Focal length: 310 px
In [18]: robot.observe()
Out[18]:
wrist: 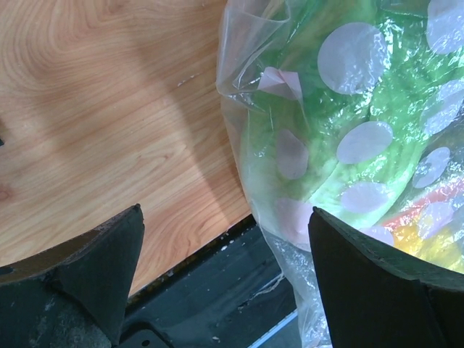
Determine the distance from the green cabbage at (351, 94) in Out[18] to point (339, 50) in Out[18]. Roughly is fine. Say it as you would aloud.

Two centimetres.

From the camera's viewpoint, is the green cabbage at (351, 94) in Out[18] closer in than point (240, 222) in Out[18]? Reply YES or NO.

YES.

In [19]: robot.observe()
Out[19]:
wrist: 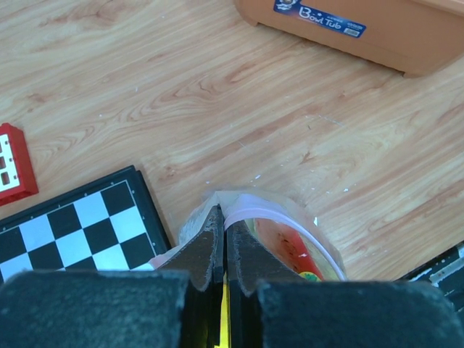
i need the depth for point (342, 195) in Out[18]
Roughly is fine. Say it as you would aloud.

Seventeen centimetres.

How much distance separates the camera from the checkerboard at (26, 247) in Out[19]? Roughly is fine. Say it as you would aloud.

Thirty-eight centimetres.

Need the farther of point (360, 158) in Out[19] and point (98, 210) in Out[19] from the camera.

Point (360, 158) in Out[19].

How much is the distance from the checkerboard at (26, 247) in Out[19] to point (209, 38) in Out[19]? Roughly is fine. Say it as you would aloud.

Thirty-eight centimetres.

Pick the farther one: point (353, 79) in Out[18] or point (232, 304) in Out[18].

Point (232, 304) in Out[18].

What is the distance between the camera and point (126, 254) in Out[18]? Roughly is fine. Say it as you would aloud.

Twelve centimetres.

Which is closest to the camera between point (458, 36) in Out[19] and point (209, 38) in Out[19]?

Point (458, 36) in Out[19].

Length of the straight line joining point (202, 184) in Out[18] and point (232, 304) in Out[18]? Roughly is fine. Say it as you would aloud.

Twelve centimetres.

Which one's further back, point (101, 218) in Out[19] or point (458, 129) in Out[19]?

Point (458, 129) in Out[19].

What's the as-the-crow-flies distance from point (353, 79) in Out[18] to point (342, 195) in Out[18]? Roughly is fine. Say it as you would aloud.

Seven centimetres.

